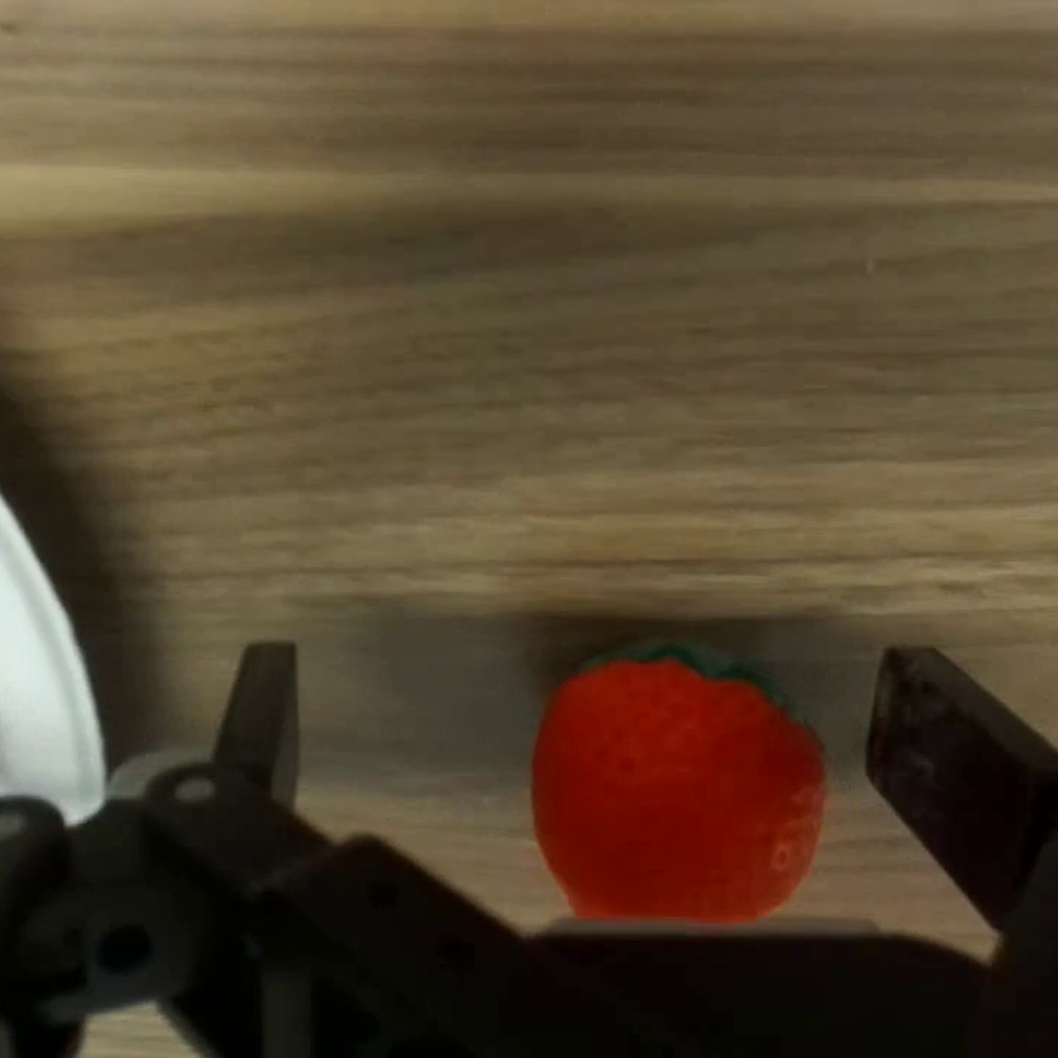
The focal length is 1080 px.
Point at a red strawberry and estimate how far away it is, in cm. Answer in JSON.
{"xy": [678, 769], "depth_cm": 15.2}
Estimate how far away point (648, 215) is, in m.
0.148
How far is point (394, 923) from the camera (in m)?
0.088
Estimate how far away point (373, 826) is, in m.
0.206
